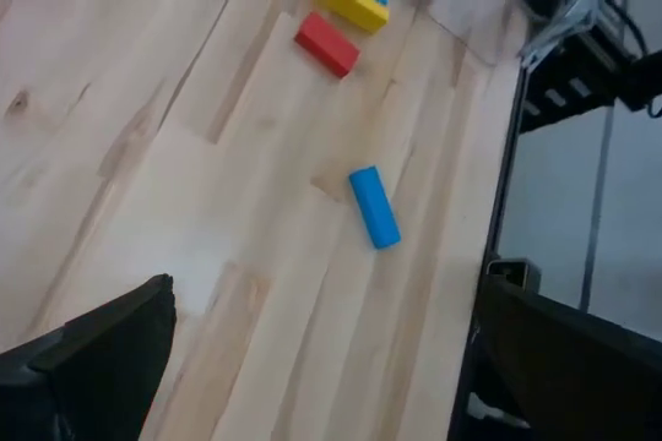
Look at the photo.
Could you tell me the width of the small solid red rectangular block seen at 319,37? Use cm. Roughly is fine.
3 cm.
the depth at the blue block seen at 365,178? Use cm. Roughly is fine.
37 cm.
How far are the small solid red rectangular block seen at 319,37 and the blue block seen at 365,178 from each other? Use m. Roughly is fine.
0.14 m.
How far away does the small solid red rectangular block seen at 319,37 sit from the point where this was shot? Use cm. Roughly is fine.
37 cm.
